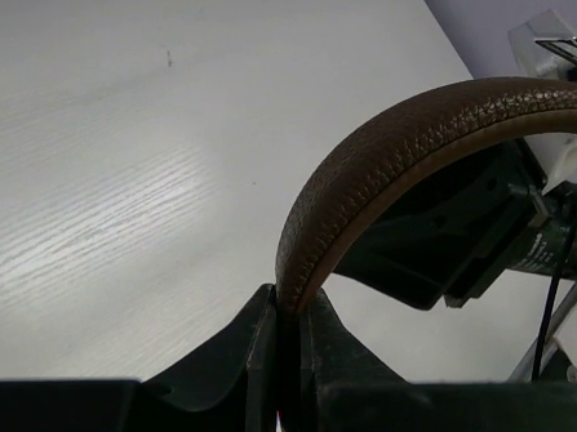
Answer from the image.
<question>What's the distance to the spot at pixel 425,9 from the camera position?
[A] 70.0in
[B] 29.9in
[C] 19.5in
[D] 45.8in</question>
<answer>[B] 29.9in</answer>
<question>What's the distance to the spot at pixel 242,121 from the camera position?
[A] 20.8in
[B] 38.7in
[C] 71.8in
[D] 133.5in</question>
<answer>[A] 20.8in</answer>
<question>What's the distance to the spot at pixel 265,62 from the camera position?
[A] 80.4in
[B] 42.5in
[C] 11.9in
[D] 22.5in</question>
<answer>[D] 22.5in</answer>
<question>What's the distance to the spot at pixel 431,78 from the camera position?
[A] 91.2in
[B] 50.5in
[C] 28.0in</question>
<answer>[C] 28.0in</answer>
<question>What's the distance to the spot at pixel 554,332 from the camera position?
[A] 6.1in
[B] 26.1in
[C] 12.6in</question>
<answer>[B] 26.1in</answer>
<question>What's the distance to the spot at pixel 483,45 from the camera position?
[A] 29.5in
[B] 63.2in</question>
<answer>[A] 29.5in</answer>
